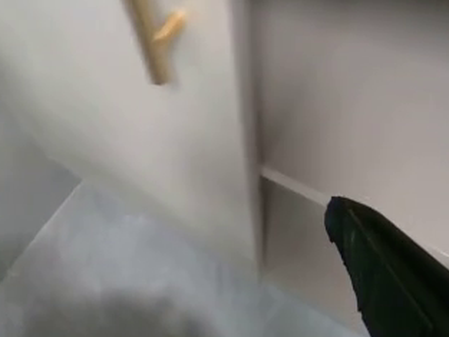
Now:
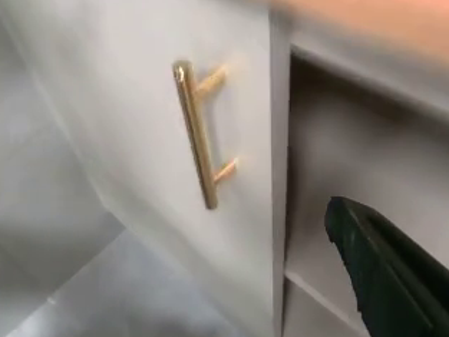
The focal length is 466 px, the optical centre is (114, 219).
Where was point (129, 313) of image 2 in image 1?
[76, 297]
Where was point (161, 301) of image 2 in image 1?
[108, 279]
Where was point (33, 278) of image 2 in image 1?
out of view
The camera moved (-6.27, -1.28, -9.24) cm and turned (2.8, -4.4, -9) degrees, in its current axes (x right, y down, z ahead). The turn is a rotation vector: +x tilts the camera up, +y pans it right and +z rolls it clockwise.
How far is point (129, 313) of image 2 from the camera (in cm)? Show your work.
Match in image 1: (76, 297)
Lens distortion: small
With the camera's turn undone = (76, 297) rotated by (-2.8, 4.4, 9) degrees = (98, 316)
Shift in x = 98 − 129 = -31 px
Pixels from centre = 98 − 114 = -16 px
Depth = (focal length × move right − pixels from centre × move ahead) / shift = (466 × (-6.27) − (-16) × (-9.24)) / (-31) = (-2921.82 − 147.84) / (-31) = -3069.66 / (-31) = 99.0 cm
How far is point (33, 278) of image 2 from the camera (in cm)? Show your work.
Match in image 1: out of view, so can't triangulate
Estimated depth ≈ 102.3 cm
